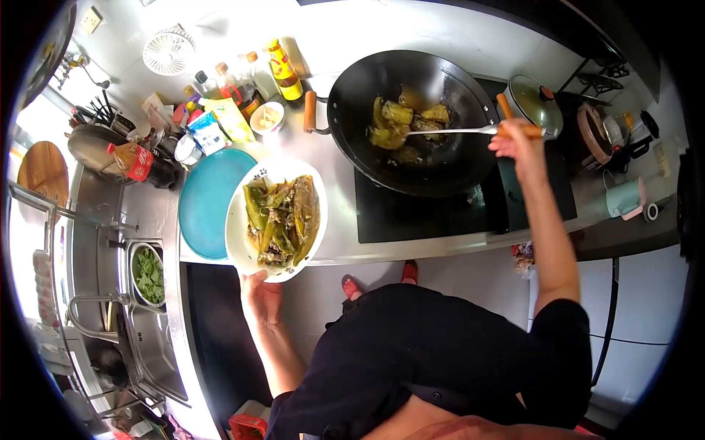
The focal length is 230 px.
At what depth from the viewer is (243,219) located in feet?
1.231

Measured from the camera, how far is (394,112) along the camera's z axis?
1.704ft

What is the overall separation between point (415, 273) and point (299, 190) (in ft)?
3.528

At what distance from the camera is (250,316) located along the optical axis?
30.6 cm

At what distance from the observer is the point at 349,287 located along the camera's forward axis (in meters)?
1.254

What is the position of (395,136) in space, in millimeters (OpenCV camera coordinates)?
(110, -174, 535)

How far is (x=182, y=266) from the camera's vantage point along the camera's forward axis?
0.580 metres

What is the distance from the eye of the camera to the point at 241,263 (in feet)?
1.096

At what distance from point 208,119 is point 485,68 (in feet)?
3.075

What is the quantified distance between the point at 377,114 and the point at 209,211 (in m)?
0.559

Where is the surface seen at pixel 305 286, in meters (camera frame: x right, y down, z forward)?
(-0.269, 0.476, 1.263)

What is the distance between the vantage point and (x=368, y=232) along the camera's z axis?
571mm

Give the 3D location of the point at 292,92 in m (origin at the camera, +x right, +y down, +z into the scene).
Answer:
(-0.177, -0.346, 0.606)

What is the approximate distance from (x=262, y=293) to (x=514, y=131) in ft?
1.627

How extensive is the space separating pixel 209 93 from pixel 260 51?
217mm

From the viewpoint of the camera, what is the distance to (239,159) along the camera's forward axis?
0.650 metres

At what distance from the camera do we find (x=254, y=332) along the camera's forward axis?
311 mm
